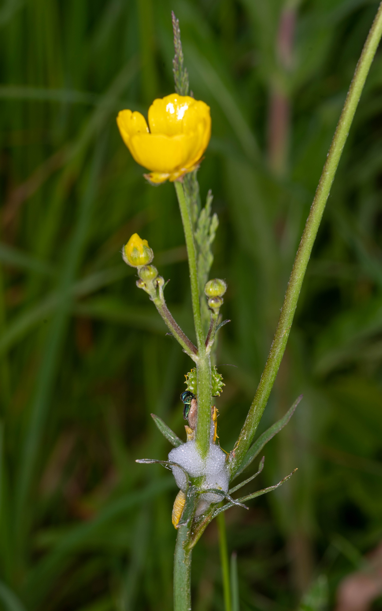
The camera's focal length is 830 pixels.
Depth of the narrow leaf @ (252, 495) from the viewer?
A: 10.4 inches
B: 7.1 inches
B
Find the distance between the buttercup plant stem @ (198, 330) and the camera.
A: 23.2 inches
B: 12.6 inches
C: 6.9 inches
D: 42.6 inches
C
What's the distance from my viewpoint to the yellow buttercup flower @ (168, 136)?
A: 7.7 inches
B: 5.2 inches
A
Give me the range from the camera to point (154, 160).
A: 7.1 inches
B: 13.2 inches
A
What's the range from the camera to point (215, 468)?
A: 12.8 inches
B: 7.3 inches
B
How far back from the lens is point (203, 426)?
A: 11.4 inches
B: 7.0 inches
B
